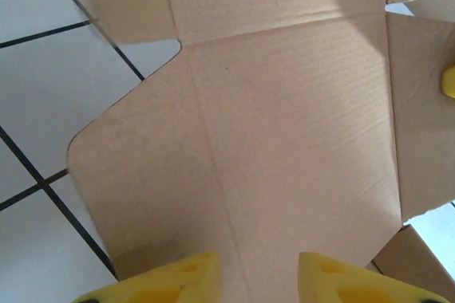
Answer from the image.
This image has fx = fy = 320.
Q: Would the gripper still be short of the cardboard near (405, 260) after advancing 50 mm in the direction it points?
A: Yep
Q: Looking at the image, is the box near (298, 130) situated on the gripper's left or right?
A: Right
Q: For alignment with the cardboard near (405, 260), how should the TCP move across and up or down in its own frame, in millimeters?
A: Right 116 mm / down 112 mm
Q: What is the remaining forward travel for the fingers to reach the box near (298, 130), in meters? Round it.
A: 0.06 m
